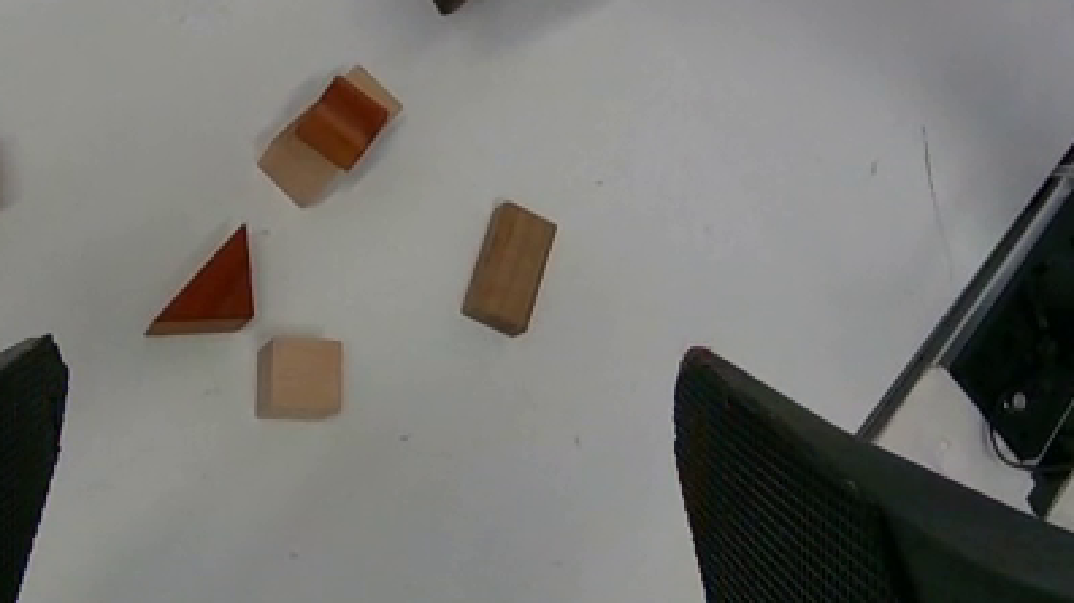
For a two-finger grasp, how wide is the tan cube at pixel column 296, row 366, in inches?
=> ~1.4in
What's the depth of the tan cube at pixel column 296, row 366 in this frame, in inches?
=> ~17.4in
